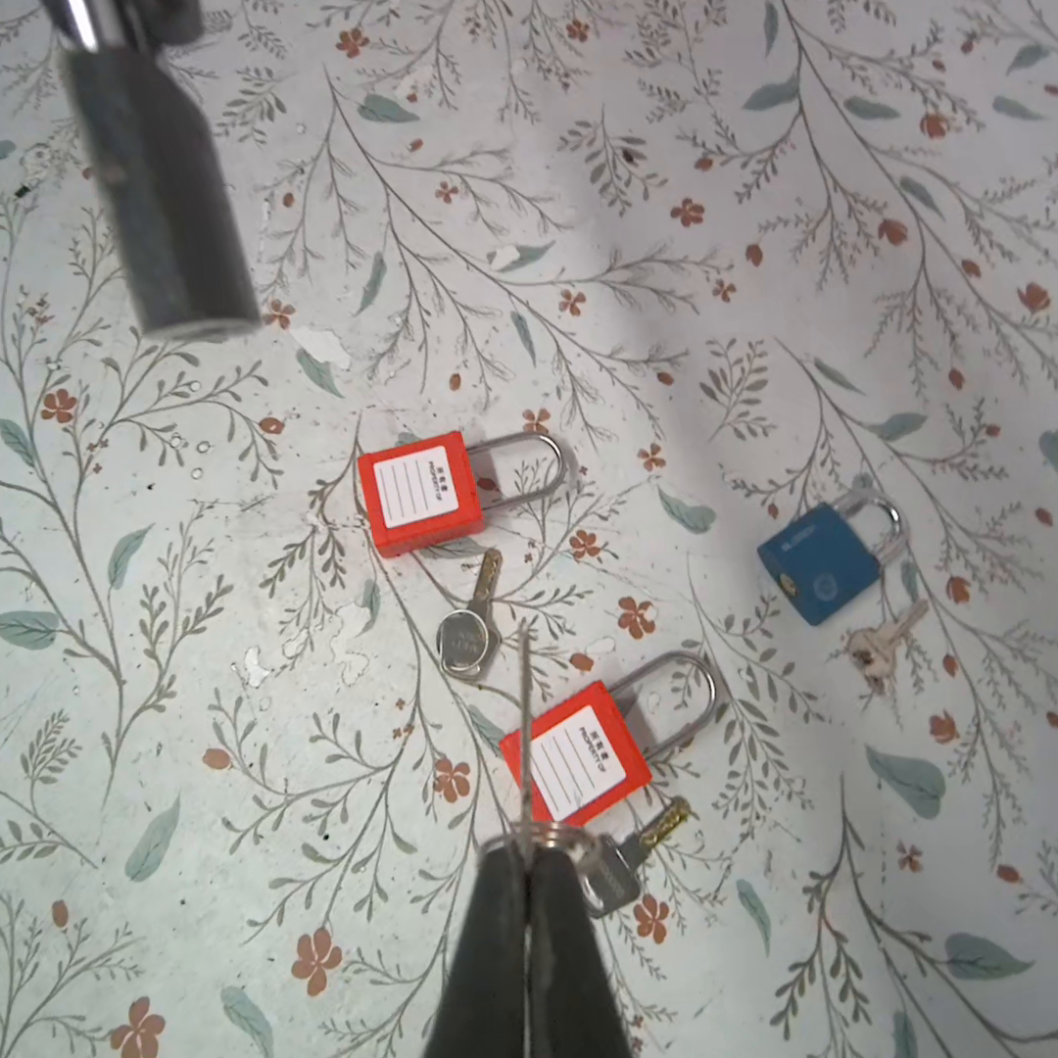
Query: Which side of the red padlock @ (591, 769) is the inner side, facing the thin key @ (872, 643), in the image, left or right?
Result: right
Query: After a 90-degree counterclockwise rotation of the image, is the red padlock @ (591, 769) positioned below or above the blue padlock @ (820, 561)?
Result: below
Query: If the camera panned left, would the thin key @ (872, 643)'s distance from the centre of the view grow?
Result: yes
